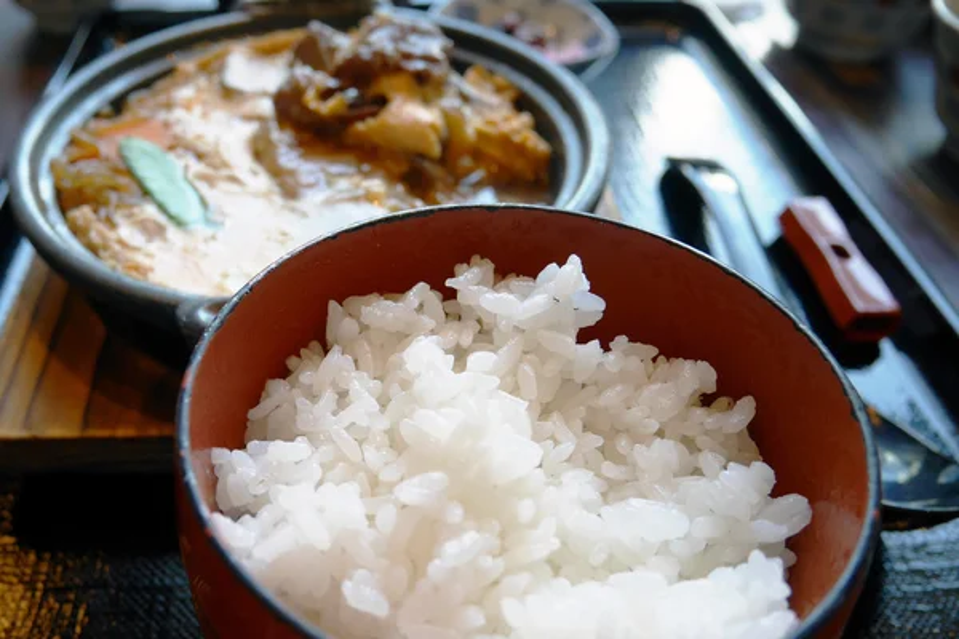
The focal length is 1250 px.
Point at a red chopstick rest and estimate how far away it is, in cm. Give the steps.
Location: (839, 270)
Opposite edges: (793, 200), (883, 336)
Size in the image = sqrt((883 - 793)**2 + (336 - 200)**2) = 163 px
Real size ~ 5.1 cm
Depth = focal length * real size / size in the image = 1250 * 5.1 / 163 = 39.1 cm
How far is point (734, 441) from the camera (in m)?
0.267
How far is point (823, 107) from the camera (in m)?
0.534
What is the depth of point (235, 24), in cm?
47.5
